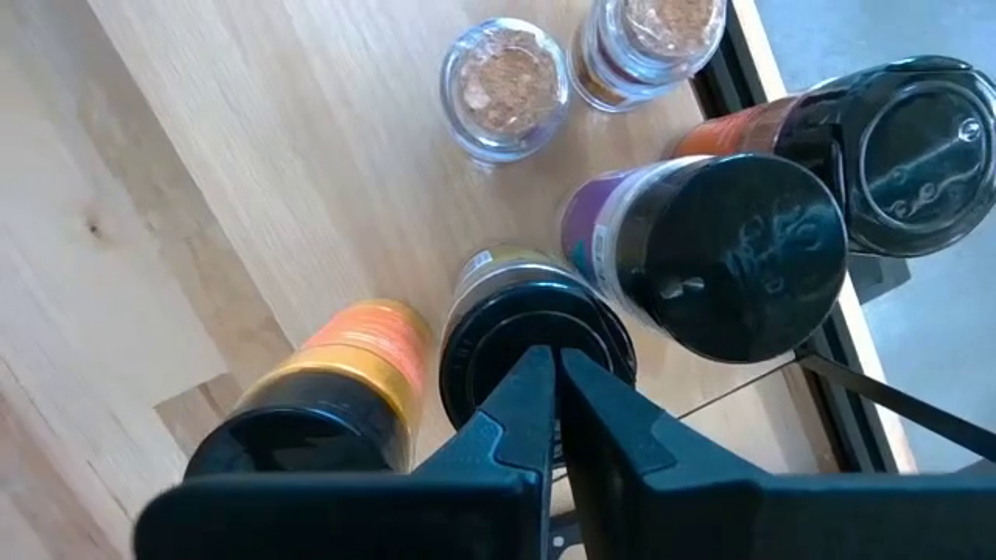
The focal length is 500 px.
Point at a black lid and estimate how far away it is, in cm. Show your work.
Pixel: (732, 241)
Opposite edges: (663, 326), (813, 176)
Span in the image = √((813 − 663)² + (326 − 176)²) = 212 px
Physical span ≈ 4.2 cm
Distance from the camera = focal length × physical span / span in the image = 500 × 4.2 / 212 = 9.9 cm
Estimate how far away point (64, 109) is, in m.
0.23
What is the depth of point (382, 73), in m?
0.19
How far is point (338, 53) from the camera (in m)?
0.19
